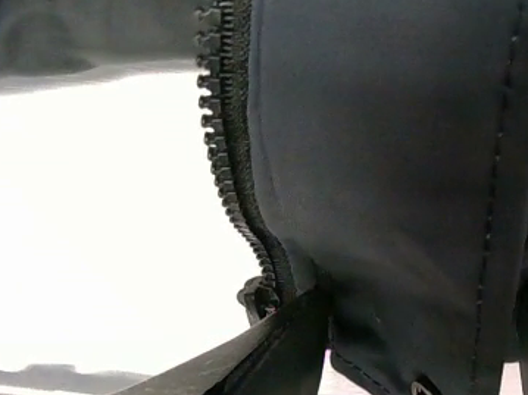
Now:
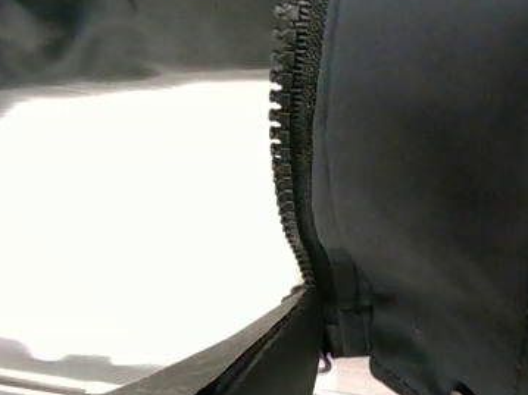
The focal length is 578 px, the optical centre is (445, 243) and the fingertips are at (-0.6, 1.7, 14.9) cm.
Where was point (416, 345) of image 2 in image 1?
[378, 335]
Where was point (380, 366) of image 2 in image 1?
[340, 357]
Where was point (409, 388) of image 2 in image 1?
[370, 379]
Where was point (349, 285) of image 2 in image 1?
[307, 275]
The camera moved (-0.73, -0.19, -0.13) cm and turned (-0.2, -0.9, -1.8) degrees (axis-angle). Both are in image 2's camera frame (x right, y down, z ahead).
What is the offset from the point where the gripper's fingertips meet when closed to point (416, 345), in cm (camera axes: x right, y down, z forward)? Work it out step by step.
Match in image 1: (378, 335)
Lens distortion: small
Without the rotation = (378, 335) rotated by (0.2, 0.9, 1.8) degrees = (384, 331)
Parallax in x = 384 - 416 = -32 px
Pixels from centre = 384 - 445 = -61 px
Depth = (focal length * move right - pixels from centre * move ahead) / parallax = (578 * (-0.73) - (-61) * (-0.13)) / (-32) = (-421.94 - 7.93) / (-32) = -429.87 / (-32) = 13.4 cm
Right of the camera = (x - centre x) * depth / focal length = (416 - 445) * 13.4 / 578 = -0.7 cm
Down from the camera = (y - centre y) * depth / focal length = (345 - 243) * 13.4 / 578 = 2.4 cm
Offset = (right, down, depth) - fingertips = (-0.7, 2.4, 13.4) - (-0.6, 1.7, 14.9) = (-0.1, 0.7, -1.5) cm
Between the fingers? yes
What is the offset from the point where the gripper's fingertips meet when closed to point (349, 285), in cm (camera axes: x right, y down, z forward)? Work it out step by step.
Match in image 1: (307, 275)
Lens distortion: small
Without the rotation = (307, 275) rotated by (0.2, 0.9, 1.8) degrees = (316, 269)
Parallax in x = 316 - 349 = -33 px
Pixels from centre = 316 - 445 = -129 px
Depth = (focal length * move right - pixels from centre * move ahead) / parallax = (578 * (-0.73) - (-129) * (-0.13)) / (-33) = (-421.94 - 16.77) / (-33) = -438.71 / (-33) = 13.3 cm
Right of the camera = (x - centre x) * depth / focal length = (349 - 445) * 13.3 / 578 = -2.2 cm
Down from the camera = (y - centre y) * depth / focal length = (285 - 243) * 13.3 / 578 = 1.0 cm
Offset = (right, down, depth) - fingertips = (-2.2, 1.0, 13.3) - (-0.6, 1.7, 14.9) = (-1.6, -0.7, -1.6) cm
Between the fingers? maybe
